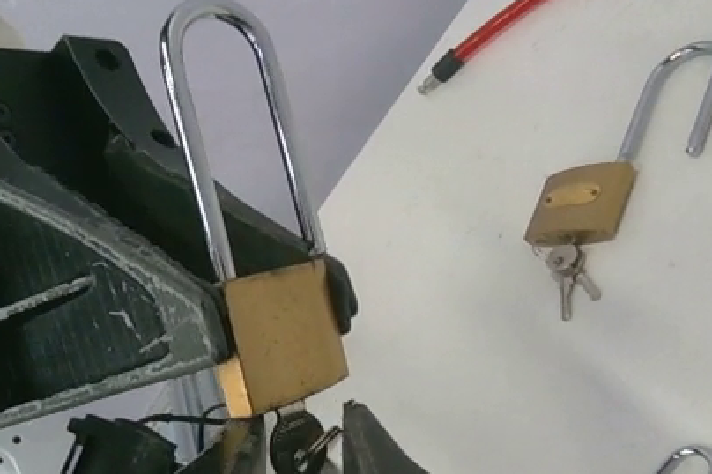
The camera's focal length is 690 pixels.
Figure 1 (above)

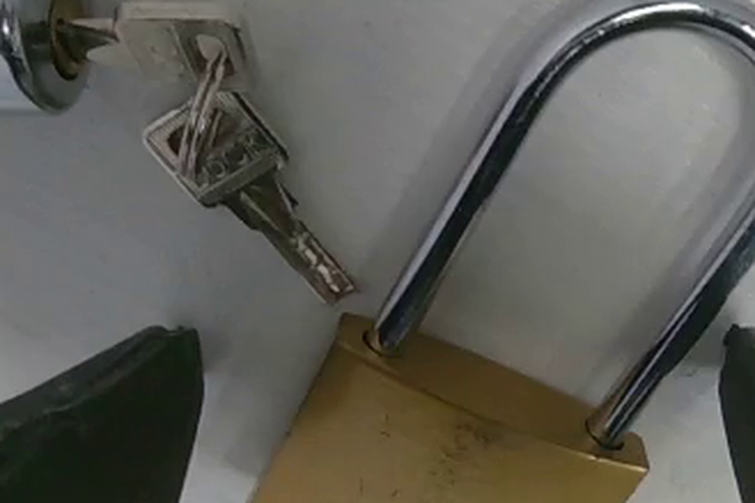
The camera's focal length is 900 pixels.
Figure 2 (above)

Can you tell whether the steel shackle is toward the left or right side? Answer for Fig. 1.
left

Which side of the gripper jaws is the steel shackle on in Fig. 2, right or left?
right

